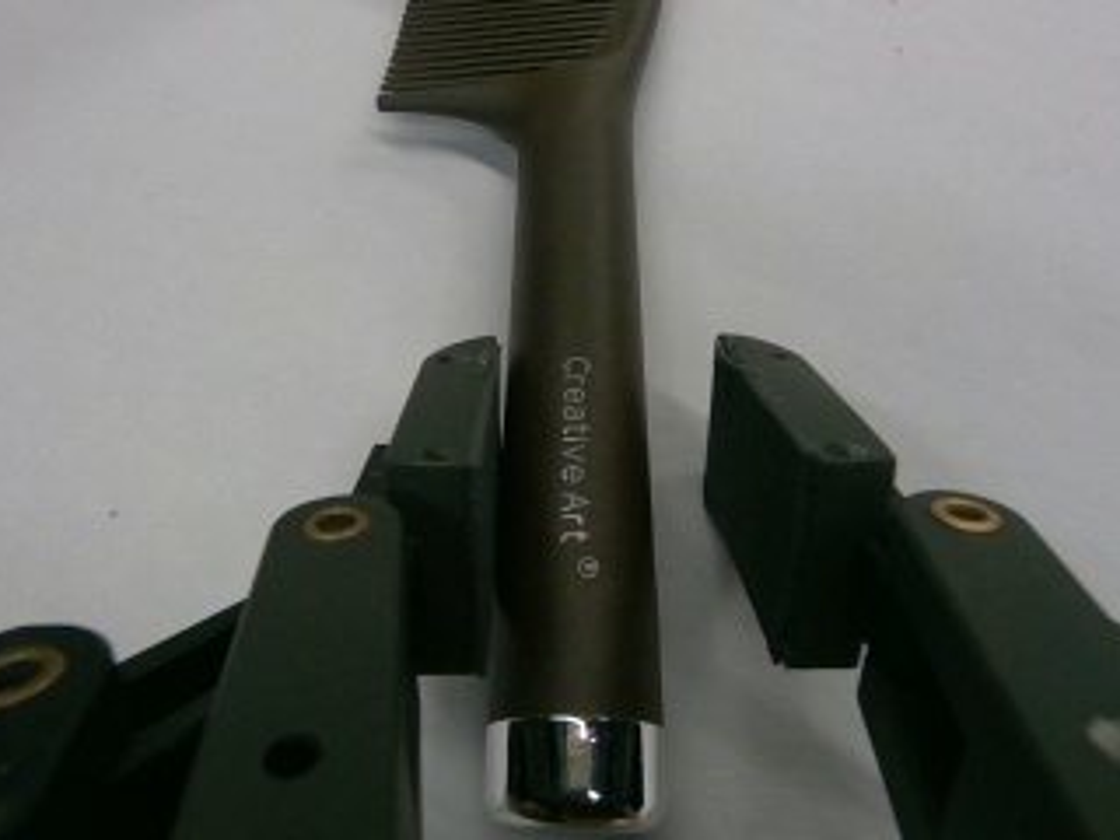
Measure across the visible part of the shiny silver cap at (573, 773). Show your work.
Real span: about 1.7 cm
Edges: (488, 773), (656, 773)
Apparent span = 656 - 488 = 168 px
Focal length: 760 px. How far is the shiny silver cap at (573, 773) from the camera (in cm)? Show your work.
Distance from the camera = focal length * real span / apparent span = 760 * 1.7 / 168 = 7.7 cm
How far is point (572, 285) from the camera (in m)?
0.10
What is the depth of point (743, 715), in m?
0.09
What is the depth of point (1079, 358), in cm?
11.5
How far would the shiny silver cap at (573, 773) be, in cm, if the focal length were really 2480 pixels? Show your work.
Distance from the camera = focal length * real span / apparent span = 2480 * 1.7 / 168 = 25.1 cm
